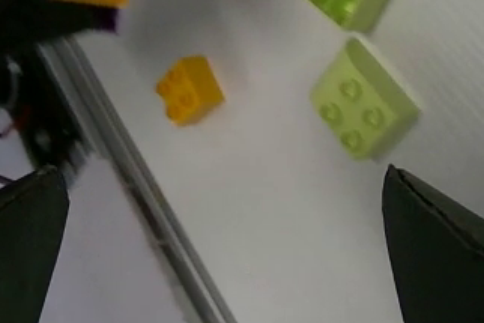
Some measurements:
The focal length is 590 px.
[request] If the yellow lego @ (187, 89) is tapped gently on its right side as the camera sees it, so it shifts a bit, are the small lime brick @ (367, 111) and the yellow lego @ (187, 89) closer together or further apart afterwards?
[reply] further apart
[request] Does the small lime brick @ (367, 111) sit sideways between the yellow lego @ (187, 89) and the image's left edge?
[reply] no
